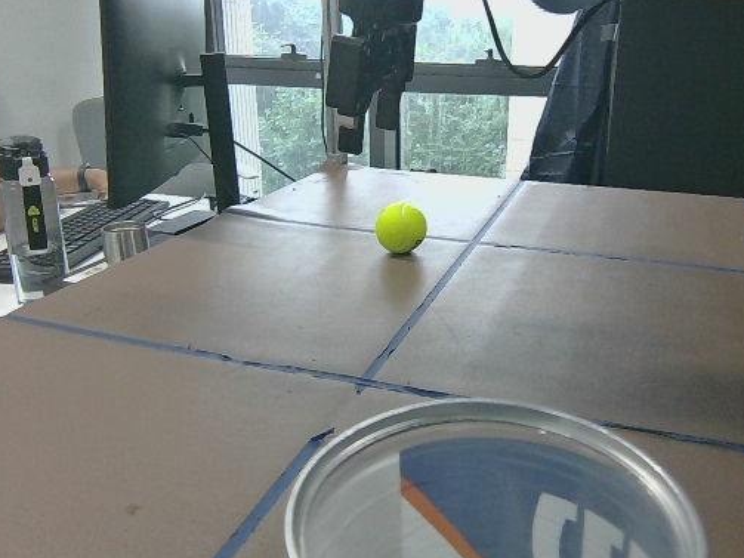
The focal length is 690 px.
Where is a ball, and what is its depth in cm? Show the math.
Location: (400, 224)
Opposite edges: (382, 245), (419, 208)
Span in pixels = √((419 − 382)² + (245 − 208)²) = 52 px
Physical span ≈ 6.7 cm
Distance from the camera = focal length × physical span / span in pixels = 690 × 6.7 / 52 = 88.9 cm
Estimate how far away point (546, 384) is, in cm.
59.4
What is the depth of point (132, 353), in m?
0.64
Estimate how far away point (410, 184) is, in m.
1.28
